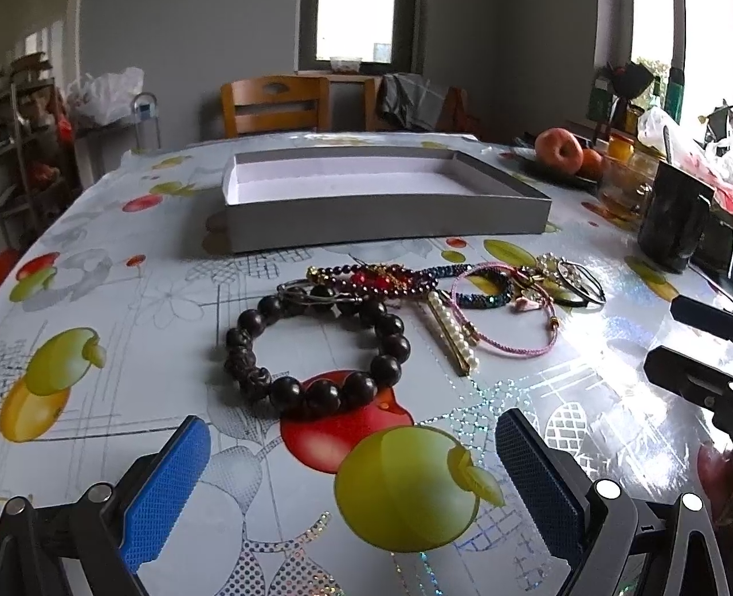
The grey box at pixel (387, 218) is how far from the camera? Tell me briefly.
The grey box at pixel (387, 218) lies at roughly 25.6 cm from the camera.
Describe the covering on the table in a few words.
Shiny white tablecloth with fruit print
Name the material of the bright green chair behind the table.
The chair isn't green; it's brown wood.
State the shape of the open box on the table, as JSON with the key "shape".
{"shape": "rectangular"}
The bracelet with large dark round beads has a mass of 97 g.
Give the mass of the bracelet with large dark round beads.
97 g
